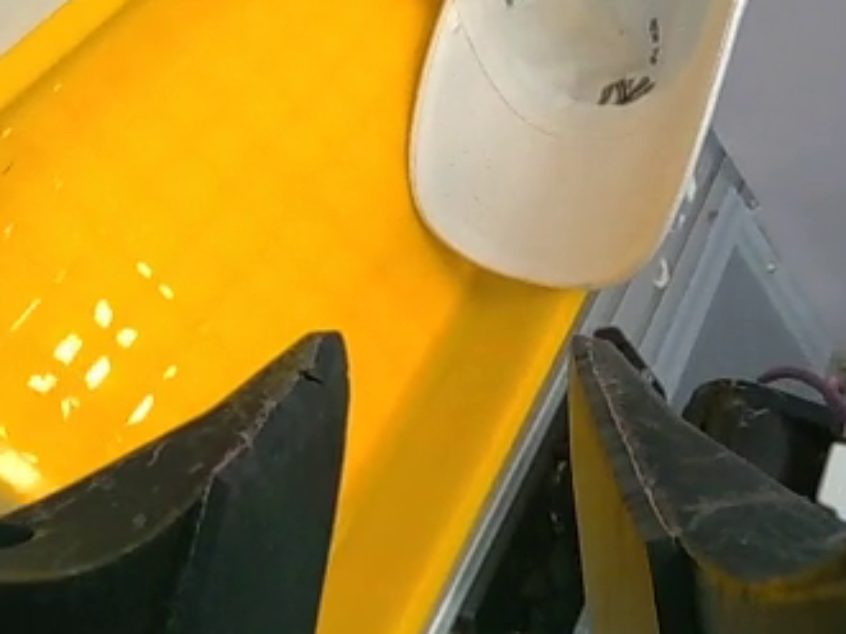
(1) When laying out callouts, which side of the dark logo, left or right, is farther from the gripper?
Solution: right
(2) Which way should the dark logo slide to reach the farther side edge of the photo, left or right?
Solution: left
